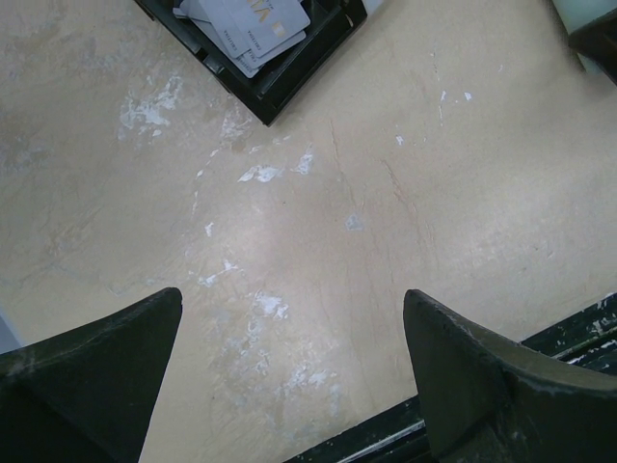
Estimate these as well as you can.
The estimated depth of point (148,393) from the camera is 4.7 in.
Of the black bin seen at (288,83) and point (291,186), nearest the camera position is the black bin seen at (288,83).
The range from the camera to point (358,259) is 13.9 in.
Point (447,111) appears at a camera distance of 13.2 in.
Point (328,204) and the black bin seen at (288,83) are 4.3 in apart.
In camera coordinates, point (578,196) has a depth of 13.5 in.
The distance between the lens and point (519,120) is 13.2 in.
